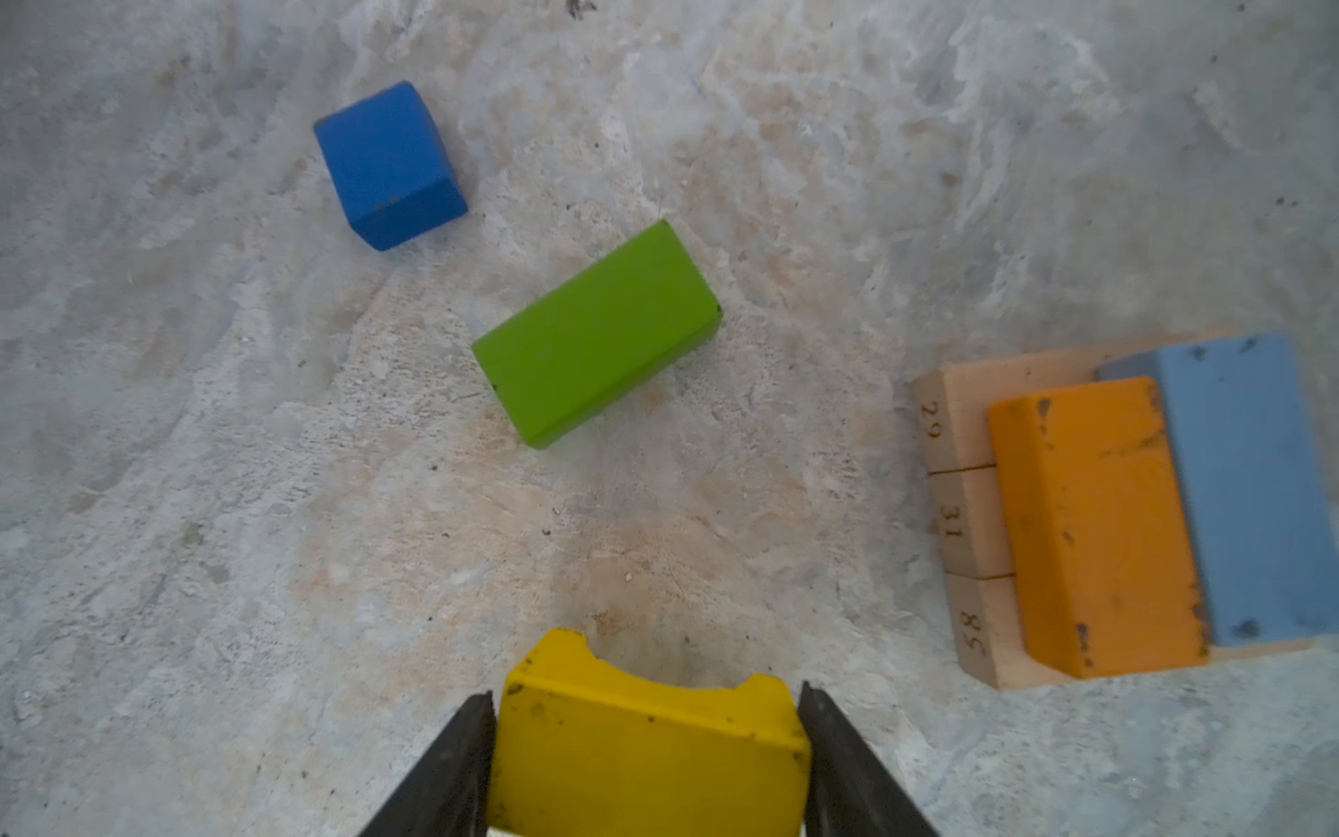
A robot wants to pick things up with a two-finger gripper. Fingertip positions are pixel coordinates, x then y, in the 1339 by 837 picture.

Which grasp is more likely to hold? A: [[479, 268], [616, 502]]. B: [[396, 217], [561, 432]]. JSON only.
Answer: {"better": "A", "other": "blocked"}

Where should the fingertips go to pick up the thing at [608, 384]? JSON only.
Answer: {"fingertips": [[555, 264], [652, 427]]}

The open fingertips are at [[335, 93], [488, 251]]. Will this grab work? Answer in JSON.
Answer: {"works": true}

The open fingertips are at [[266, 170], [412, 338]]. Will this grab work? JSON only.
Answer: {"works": false, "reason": "slips"}

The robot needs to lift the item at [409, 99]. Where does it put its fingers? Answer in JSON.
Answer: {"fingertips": [[319, 216], [486, 143]]}

